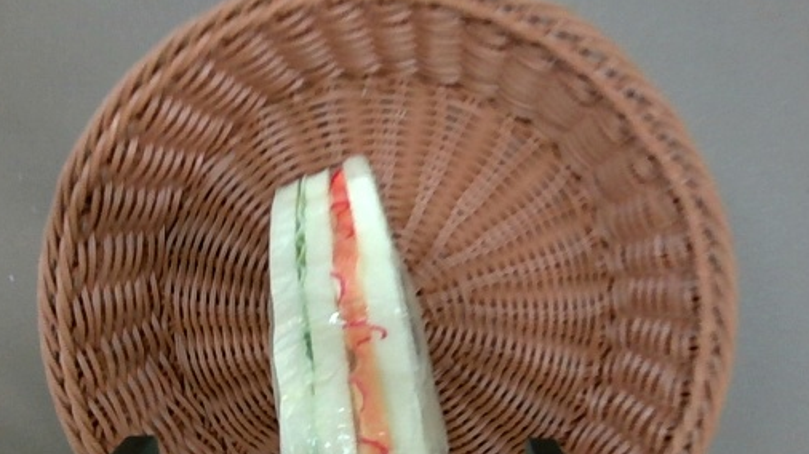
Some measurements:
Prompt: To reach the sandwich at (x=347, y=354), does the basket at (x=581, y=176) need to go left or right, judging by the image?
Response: left

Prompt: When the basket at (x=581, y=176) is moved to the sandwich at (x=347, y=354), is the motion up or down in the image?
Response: down

